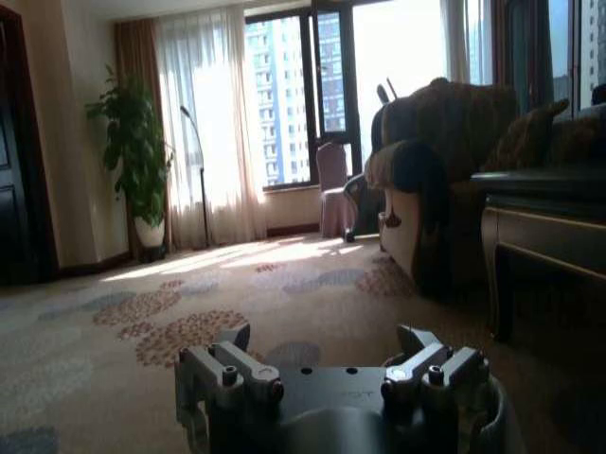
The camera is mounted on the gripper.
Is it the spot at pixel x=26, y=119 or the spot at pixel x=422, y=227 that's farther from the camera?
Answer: The spot at pixel x=26, y=119.
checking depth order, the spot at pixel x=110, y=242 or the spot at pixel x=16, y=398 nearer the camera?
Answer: The spot at pixel x=16, y=398.
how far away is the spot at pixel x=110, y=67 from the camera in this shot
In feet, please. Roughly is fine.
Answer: 13ft.
